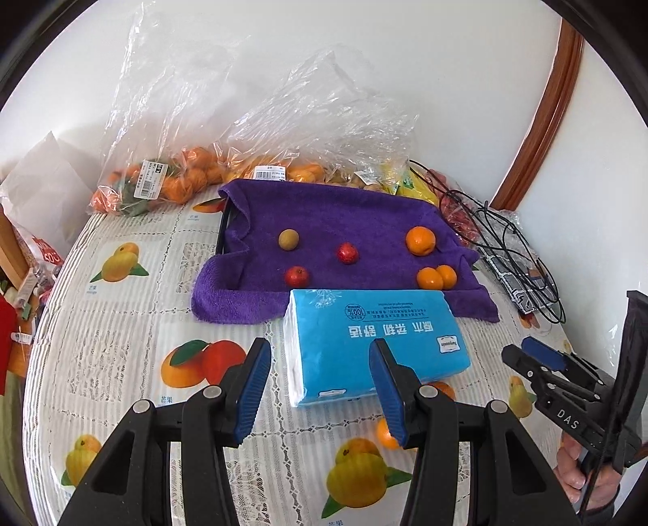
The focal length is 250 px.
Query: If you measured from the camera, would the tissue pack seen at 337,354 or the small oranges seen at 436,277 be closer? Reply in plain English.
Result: The tissue pack, I think.
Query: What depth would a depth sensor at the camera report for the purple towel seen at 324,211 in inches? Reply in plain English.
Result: Looks like 14.5 inches.
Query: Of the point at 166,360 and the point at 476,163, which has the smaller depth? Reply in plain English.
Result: Looks like the point at 166,360.
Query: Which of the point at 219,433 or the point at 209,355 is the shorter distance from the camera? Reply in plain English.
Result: The point at 219,433, I think.
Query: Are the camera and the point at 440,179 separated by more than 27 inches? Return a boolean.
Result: False
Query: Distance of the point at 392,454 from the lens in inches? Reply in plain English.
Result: 6.8 inches from the camera.
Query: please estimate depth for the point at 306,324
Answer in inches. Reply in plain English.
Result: 7.0 inches.
